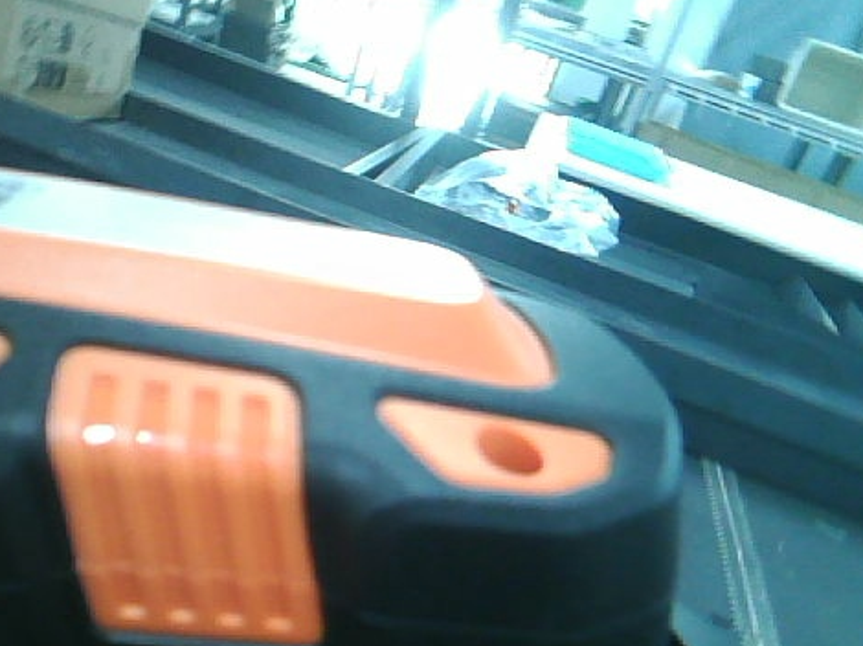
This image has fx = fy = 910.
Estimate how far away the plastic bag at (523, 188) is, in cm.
149.2
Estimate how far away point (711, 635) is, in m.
0.097
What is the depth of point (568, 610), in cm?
7.1
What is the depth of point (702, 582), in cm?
59.4
